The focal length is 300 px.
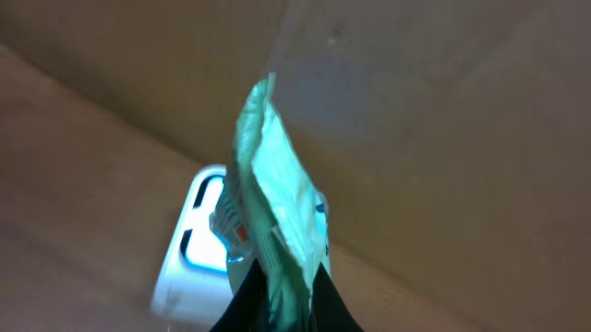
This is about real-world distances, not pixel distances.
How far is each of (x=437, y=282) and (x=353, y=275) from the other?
11.5 cm

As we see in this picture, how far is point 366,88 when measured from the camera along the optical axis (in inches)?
10.06

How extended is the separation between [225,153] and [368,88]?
0.198m

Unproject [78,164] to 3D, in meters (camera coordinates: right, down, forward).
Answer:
(-0.240, 0.000, 0.331)

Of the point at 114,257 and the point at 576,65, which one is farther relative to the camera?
the point at 114,257

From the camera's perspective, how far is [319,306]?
63 mm

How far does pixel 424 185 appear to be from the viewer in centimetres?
29.6

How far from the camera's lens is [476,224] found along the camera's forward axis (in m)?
0.303

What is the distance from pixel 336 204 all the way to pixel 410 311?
0.161m

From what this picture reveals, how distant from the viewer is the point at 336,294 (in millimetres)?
69

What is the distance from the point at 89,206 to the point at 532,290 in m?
0.490

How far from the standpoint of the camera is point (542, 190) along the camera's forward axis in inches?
10.03

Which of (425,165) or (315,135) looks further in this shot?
(315,135)

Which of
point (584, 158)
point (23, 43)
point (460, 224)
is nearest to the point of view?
point (584, 158)

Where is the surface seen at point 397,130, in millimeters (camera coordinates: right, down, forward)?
(94, -31, 269)

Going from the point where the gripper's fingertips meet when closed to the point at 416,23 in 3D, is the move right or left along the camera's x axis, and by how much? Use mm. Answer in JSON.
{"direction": "right", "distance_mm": 88}

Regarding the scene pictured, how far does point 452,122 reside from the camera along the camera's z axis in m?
0.247

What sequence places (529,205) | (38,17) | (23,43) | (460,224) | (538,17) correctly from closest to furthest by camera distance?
(538,17)
(529,205)
(460,224)
(38,17)
(23,43)

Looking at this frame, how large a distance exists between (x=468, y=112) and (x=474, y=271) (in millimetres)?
211

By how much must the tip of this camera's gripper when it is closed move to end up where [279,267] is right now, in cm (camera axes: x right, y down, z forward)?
(-0.3, -1.0, -2.2)

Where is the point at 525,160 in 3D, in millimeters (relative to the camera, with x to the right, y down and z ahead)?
(192, -4, 244)

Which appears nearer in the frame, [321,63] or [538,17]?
[538,17]

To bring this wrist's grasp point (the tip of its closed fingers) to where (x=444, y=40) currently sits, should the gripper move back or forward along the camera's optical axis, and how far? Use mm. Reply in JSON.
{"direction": "forward", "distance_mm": 117}

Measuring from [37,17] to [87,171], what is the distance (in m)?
0.198

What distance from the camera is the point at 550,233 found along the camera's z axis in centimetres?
27.8

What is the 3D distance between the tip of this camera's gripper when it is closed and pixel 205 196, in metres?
0.191

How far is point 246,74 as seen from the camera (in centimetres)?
29.2
